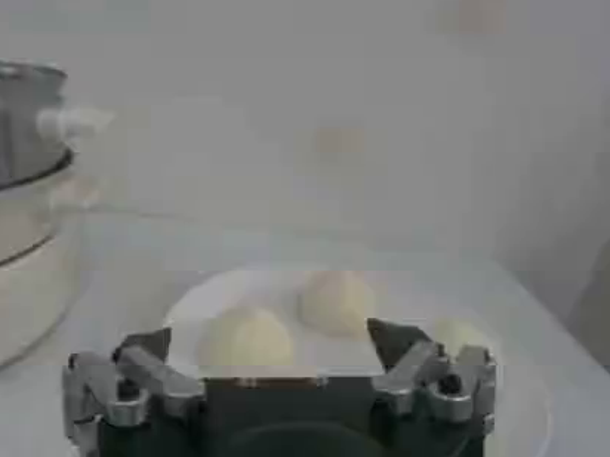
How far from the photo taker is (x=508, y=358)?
434 mm

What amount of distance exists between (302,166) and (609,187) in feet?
1.414

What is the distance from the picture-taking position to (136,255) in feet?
1.961

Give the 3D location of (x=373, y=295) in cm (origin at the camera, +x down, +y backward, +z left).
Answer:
(7.0, -52.6, -7.1)

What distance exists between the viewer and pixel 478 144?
693mm

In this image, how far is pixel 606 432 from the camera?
0.392m

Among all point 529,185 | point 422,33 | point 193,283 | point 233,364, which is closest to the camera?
point 233,364

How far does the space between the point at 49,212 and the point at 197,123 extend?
0.334m

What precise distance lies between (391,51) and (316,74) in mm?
102

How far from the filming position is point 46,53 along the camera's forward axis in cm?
63.5

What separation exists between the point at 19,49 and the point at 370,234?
570 mm

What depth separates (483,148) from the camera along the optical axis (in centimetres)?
69.6

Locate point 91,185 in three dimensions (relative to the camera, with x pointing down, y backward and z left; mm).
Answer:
(-37, -403, 187)

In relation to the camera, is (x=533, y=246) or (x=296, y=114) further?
(x=533, y=246)

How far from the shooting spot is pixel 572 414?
0.407 metres

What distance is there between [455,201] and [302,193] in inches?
8.61

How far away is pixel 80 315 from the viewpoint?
1.491 ft

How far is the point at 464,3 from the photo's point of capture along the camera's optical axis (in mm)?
632

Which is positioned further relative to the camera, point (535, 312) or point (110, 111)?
point (110, 111)

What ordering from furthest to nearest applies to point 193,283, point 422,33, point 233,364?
point 422,33
point 193,283
point 233,364

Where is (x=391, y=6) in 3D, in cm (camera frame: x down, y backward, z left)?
(-28.5, -62.7, -11.0)

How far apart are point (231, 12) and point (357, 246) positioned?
0.364 m

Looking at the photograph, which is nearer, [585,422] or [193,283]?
[585,422]
